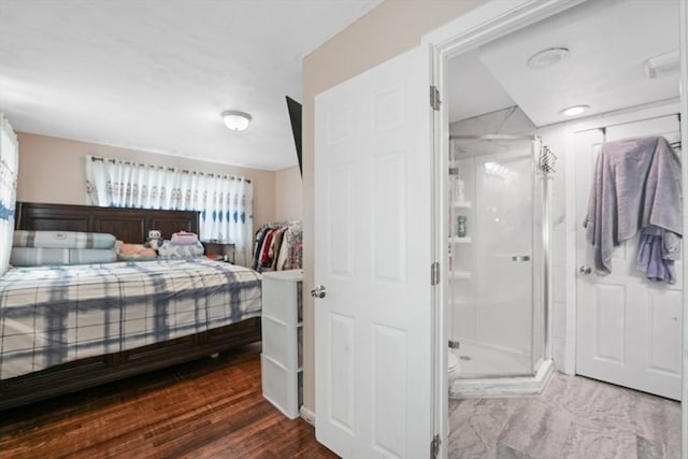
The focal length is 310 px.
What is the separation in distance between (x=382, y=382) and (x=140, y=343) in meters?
1.98

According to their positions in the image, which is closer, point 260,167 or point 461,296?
point 461,296

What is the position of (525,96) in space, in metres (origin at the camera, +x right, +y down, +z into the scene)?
(1.26, -0.92, 2.15)

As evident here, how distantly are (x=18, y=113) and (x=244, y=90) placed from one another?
2396mm

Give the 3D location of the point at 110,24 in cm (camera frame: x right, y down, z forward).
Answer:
(-132, -116, 175)

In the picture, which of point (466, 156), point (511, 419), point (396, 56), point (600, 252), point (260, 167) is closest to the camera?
point (396, 56)

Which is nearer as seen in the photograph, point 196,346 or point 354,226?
point 354,226

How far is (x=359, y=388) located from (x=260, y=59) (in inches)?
83.8

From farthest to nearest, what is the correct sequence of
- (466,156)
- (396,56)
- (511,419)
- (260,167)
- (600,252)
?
1. (260,167)
2. (466,156)
3. (600,252)
4. (511,419)
5. (396,56)

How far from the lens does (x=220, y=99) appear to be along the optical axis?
275 centimetres

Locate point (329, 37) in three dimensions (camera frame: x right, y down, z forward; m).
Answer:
(-0.08, -1.12, 1.81)

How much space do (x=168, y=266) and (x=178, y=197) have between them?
1.79 meters

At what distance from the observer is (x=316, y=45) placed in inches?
74.6

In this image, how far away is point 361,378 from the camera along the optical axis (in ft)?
4.99

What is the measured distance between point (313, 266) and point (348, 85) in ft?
3.36

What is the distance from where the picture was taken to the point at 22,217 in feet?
11.8

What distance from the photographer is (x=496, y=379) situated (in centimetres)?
235

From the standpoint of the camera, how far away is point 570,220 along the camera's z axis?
263cm

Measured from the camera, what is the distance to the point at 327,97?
1.71 m

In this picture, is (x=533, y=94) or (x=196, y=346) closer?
(x=533, y=94)

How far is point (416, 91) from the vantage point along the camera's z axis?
1315 millimetres

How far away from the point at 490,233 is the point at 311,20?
7.68 feet

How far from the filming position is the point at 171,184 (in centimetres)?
468
